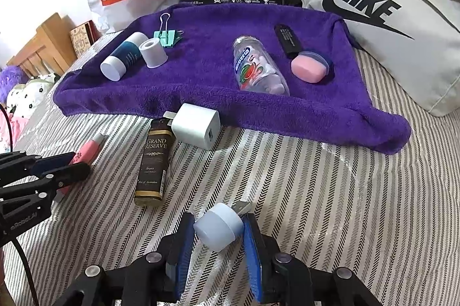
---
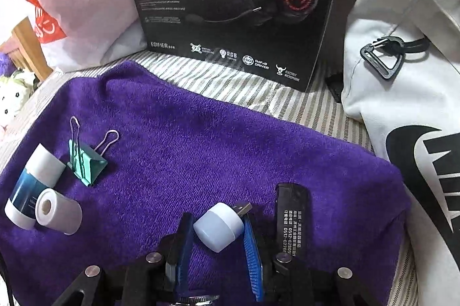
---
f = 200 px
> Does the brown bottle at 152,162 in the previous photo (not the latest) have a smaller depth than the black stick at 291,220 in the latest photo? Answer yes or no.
no
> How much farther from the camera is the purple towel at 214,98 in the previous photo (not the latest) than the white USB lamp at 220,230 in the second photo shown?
1.3 inches
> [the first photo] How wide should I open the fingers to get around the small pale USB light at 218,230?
0.9 inches
